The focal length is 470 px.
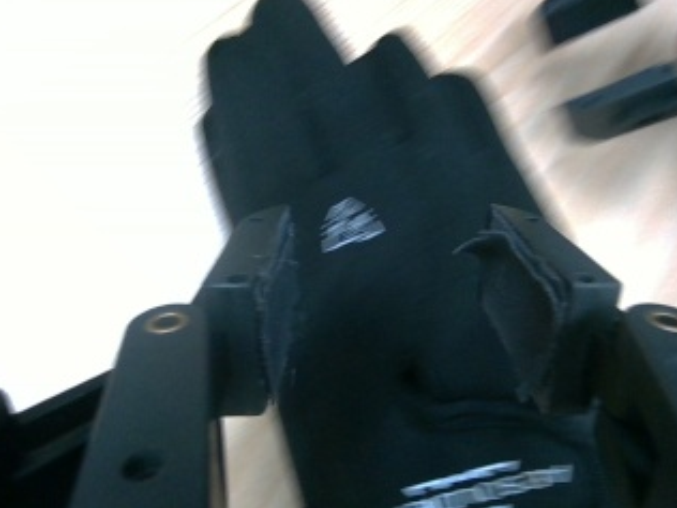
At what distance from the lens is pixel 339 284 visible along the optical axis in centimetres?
15.6

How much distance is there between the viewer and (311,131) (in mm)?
179

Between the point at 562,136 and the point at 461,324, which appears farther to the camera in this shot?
the point at 562,136

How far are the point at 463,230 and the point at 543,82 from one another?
3.91 inches

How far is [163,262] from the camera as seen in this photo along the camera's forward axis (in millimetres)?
154

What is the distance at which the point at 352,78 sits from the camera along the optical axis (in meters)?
0.192

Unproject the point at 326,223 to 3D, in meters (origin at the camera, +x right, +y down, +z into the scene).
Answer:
(-0.004, -0.011, 0.164)

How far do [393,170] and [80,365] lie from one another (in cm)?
12.1

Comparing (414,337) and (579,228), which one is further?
(579,228)

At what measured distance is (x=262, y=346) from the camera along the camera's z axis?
0.079m

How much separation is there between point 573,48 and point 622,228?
0.101 metres

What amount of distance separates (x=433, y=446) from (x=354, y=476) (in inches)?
0.93

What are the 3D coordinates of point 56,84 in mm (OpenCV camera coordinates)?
(-105, -63, 177)

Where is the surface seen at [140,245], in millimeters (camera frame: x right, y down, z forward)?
(-65, -3, 156)

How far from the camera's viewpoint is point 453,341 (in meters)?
0.148

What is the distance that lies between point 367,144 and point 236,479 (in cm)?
12.2

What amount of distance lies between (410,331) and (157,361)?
0.097 m

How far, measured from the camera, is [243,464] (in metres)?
0.134

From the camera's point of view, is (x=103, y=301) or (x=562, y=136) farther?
(x=562, y=136)

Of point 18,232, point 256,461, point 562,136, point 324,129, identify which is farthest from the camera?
point 562,136

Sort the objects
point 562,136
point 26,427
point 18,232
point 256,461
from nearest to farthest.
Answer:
point 26,427 < point 256,461 < point 18,232 < point 562,136

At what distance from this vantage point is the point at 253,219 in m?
0.103

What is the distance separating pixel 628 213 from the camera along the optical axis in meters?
0.188
